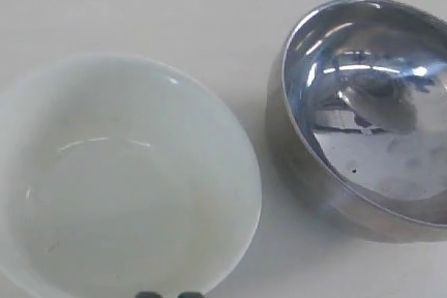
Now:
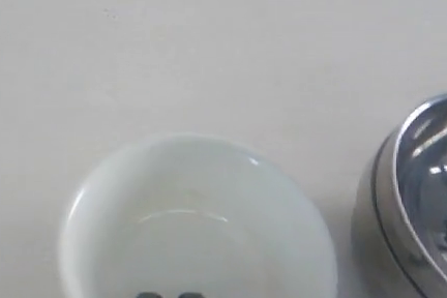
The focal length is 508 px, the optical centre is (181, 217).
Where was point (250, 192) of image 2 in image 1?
[175, 118]
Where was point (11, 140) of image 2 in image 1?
out of view
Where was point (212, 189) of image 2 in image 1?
[136, 116]
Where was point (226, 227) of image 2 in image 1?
[152, 156]
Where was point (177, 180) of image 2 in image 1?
[97, 107]
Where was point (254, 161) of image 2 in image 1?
[177, 84]
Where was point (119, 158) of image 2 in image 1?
[29, 81]
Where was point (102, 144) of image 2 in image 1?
[18, 72]
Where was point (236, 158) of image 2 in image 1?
[158, 81]
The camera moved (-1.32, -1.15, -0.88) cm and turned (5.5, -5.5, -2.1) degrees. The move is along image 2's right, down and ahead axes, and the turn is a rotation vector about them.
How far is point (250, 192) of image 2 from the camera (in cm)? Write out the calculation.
In image 1: (175, 118)
Lens distortion: small
With the camera's turn undone = (175, 118) rotated by (-5.5, 5.5, 2.1) degrees = (226, 168)
Parallax in x = 226 − 250 = -24 px
Pixels from centre = 226 − 181 = 45 px
Depth = (focal length × move right − pixels from centre × move ahead) ÷ parallax = (508 × (-1.32) − 45 × (-0.88)) ÷ (-24) = (-670.56 − (-39.6)) ÷ (-24) = -630.96 ÷ (-24) = 26.3 cm
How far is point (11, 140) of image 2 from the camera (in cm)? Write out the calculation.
In image 1: out of view, so can't triangulate
Estimated depth ≈ 31.5 cm
